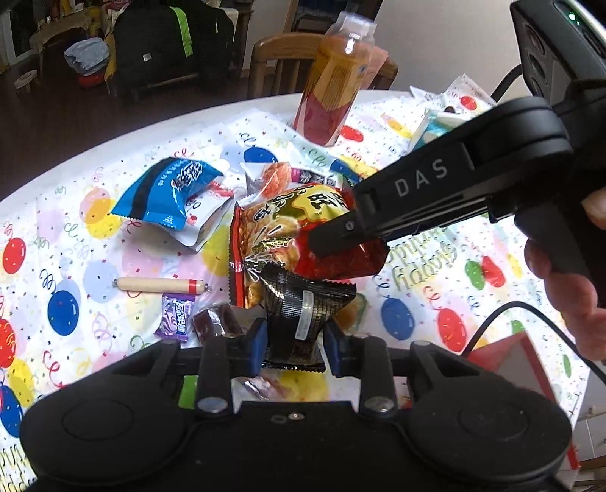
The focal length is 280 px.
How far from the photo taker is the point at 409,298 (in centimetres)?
28.1

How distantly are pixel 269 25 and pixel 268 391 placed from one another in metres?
2.18

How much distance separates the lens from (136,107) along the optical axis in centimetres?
135.6

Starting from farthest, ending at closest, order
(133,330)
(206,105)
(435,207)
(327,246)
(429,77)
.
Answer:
1. (206,105)
2. (429,77)
3. (133,330)
4. (327,246)
5. (435,207)

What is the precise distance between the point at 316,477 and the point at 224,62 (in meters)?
1.88

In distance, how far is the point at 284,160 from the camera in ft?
1.11

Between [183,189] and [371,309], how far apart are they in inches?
8.00

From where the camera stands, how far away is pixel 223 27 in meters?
1.17

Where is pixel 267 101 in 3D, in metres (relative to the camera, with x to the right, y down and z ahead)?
(-0.048, -0.248, 0.398)

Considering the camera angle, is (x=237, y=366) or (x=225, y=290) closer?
(x=237, y=366)

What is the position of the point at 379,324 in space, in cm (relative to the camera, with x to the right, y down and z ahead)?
(7.9, 6.5, 25.9)

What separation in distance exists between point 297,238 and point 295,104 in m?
0.34

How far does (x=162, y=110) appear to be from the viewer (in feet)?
4.51

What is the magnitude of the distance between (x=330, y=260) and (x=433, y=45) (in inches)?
41.06

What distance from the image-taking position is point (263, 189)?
0.24 metres

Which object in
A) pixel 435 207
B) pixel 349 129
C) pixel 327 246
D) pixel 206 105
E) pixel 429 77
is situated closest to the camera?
pixel 435 207

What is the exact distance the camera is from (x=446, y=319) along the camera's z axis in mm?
279

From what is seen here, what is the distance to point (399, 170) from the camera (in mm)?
89

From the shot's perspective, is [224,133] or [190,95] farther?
[190,95]

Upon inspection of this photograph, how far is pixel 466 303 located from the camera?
296mm

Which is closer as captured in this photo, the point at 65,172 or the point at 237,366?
the point at 237,366

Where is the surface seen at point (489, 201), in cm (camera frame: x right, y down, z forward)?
(8.1, -2.4, 9.8)

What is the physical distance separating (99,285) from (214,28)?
1637 millimetres
